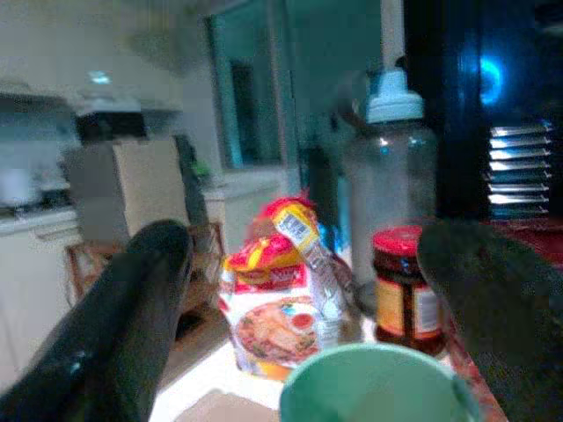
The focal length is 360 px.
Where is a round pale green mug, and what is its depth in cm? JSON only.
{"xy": [375, 388], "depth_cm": 18.9}
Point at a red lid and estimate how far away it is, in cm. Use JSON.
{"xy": [398, 239], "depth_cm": 30.1}
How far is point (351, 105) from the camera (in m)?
0.343
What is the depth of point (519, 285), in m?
0.065
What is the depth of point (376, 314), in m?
0.324
